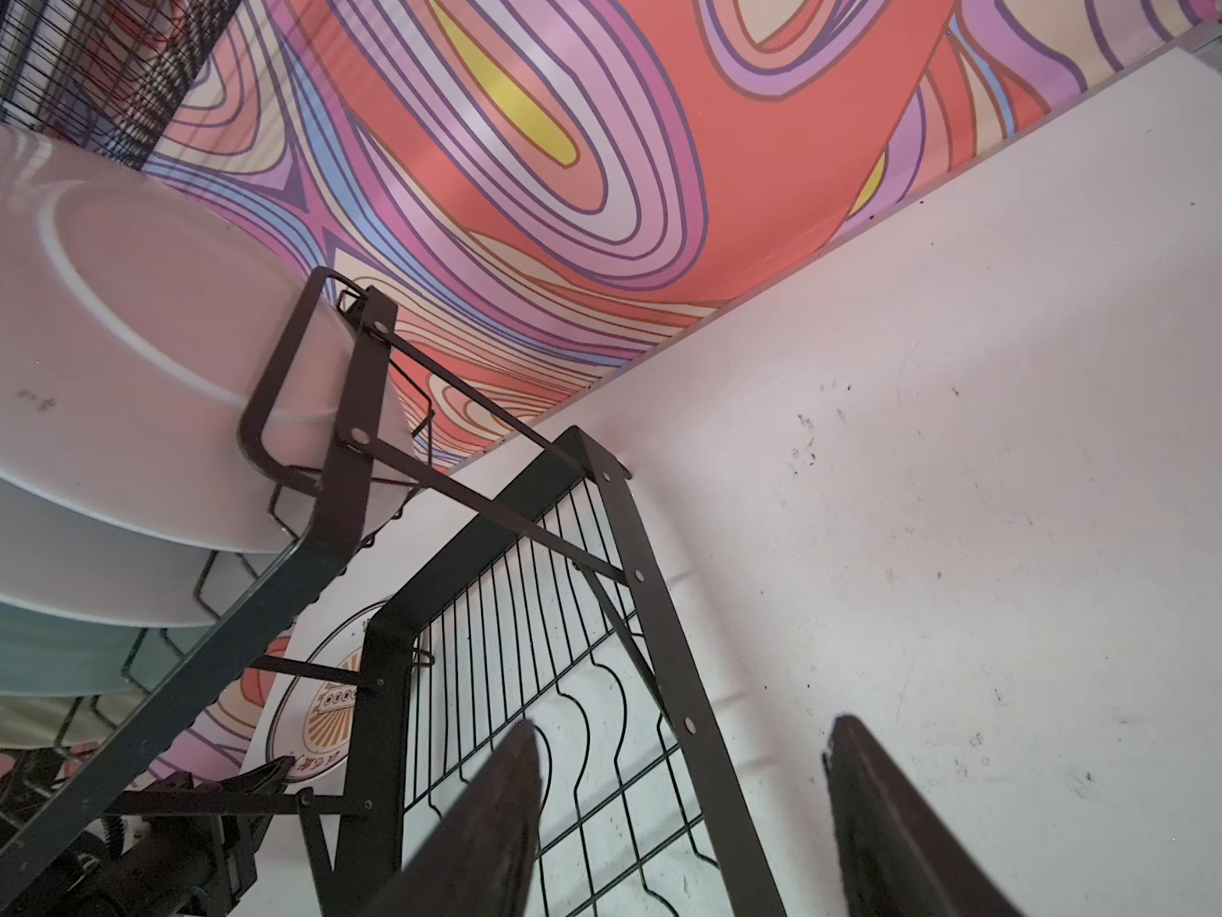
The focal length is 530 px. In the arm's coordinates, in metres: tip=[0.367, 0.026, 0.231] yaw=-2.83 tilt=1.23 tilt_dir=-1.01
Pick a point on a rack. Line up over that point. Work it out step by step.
Rack: at (687, 735)
Where the gripper would land: (948, 835)
Offset right in the picture: about -0.099 m
Offset up in the picture: about 0.040 m
Picture right, in the arm's axes = (cos(yaw), sin(yaw)) = (cos(-2.83), sin(-2.83)) = (-0.952, -0.307)
Picture up, in the arm's axes = (-sin(yaw), cos(yaw)) = (0.307, -0.952)
Move = offset right * picture right + offset up * picture up = -0.099 * (-0.952, -0.307) + 0.040 * (0.307, -0.952) = (0.107, -0.008) m
New position = tip + move = (0.367, 0.026) + (0.107, -0.008) = (0.474, 0.018) m
Distance to move = sqrt(0.107^2 + (-0.008)^2) = 0.107 m
Lined up before moving (within 0.02 m)? 0.107 >= 0.02, so no
